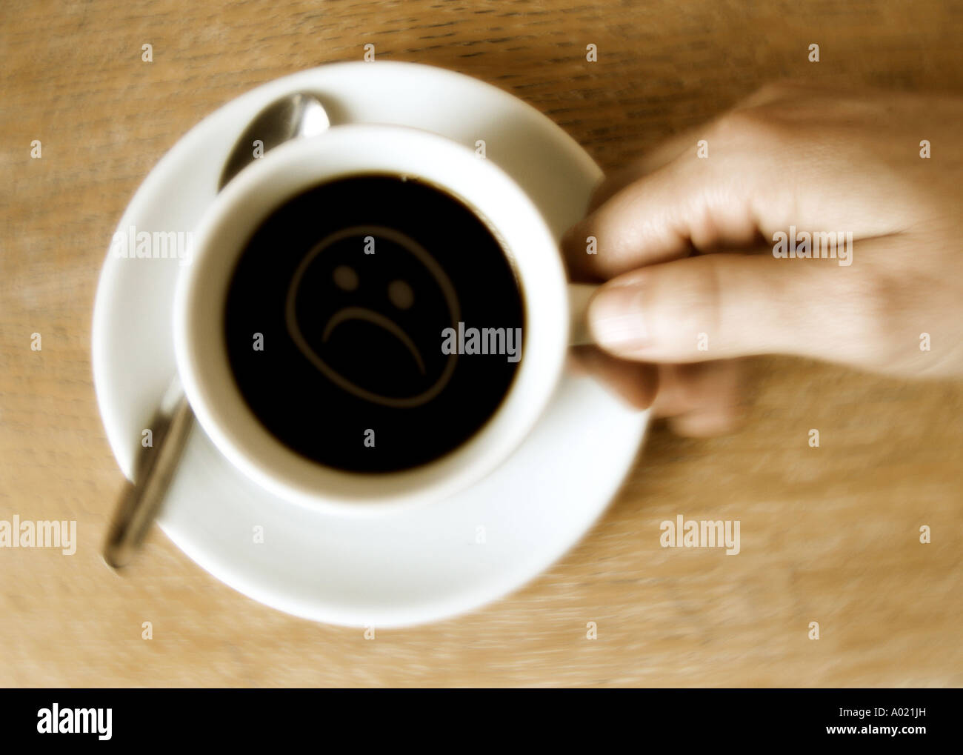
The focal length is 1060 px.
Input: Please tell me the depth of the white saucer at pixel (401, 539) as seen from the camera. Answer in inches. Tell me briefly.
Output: About 10.7 inches from the camera.
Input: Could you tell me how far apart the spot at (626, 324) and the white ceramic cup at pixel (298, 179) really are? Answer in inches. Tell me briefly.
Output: My estimate is 3.5 inches.
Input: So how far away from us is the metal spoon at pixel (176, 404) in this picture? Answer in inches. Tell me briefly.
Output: About 10.6 inches.
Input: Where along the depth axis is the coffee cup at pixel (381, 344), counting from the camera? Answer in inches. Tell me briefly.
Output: That's 11.2 inches.
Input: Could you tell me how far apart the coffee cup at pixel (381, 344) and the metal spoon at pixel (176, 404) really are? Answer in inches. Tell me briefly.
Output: 2.2 inches
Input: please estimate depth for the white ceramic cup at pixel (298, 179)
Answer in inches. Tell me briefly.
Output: Approximately 10.4 inches.
